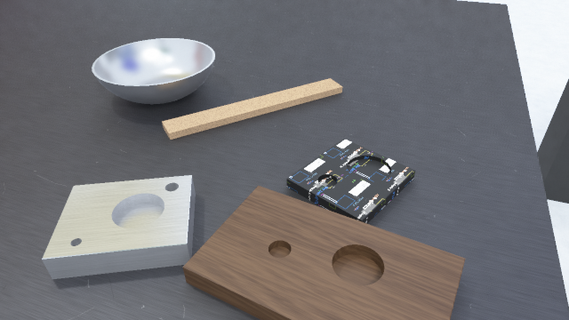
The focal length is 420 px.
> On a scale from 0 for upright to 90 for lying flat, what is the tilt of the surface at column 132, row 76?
53 degrees
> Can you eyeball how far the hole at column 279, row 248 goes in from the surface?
0.007 meters
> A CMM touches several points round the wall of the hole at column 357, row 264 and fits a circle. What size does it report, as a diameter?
0.039 meters
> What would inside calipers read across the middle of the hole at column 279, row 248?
0.018 meters
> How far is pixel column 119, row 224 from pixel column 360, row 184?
0.220 meters
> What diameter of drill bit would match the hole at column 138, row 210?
0.044 meters
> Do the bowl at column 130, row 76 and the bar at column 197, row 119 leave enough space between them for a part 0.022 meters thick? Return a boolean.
true
